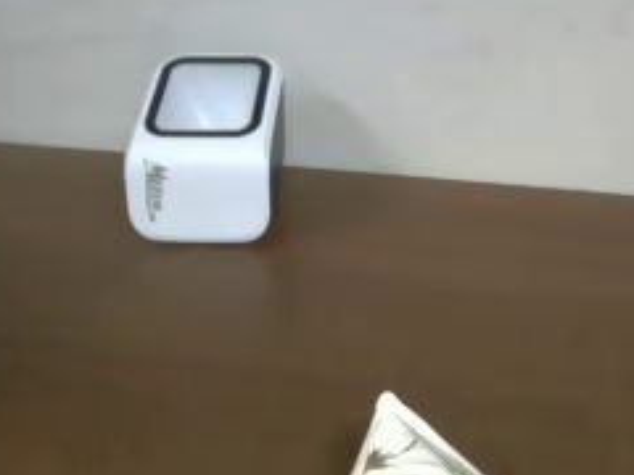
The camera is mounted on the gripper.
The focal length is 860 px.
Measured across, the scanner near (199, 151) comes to 8.8 centimetres.
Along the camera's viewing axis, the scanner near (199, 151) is 52.5 centimetres out.
